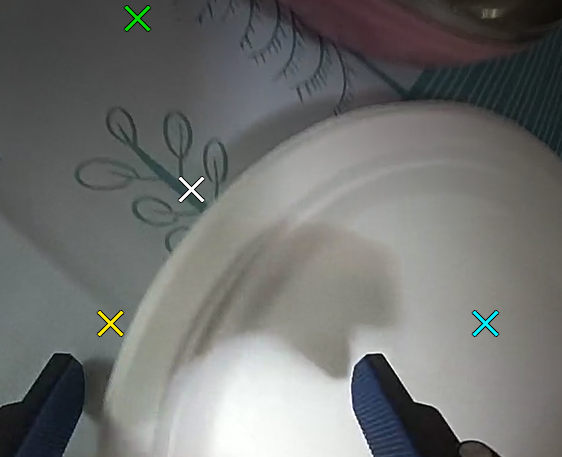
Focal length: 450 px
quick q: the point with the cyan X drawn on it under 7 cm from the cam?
no
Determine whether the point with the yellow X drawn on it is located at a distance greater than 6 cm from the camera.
yes
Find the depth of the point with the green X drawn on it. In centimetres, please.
11.8 cm
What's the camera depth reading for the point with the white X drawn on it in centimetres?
11.5 cm
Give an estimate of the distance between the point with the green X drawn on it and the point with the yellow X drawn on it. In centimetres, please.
8.8 cm
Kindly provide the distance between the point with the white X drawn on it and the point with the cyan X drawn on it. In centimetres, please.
10.1 cm
